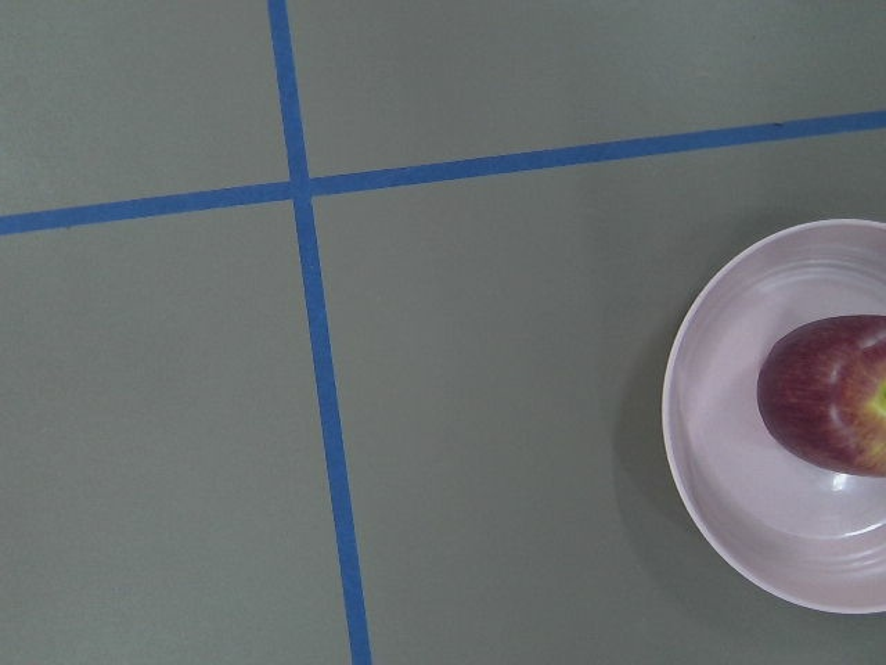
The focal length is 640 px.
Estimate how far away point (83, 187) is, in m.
0.34
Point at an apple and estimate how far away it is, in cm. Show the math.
Pixel: (829, 395)
Opposite edges: (821, 320), (821, 467)
Size in the image = 467 - 320 = 147 px
Actual size ≈ 7.0 cm
Depth = focal length × actual size / size in the image = 640 × 7.0 / 147 = 30.5 cm
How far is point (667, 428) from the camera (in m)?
0.32
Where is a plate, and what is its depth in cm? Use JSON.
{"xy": [720, 459], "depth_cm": 34.2}
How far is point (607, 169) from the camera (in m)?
0.35
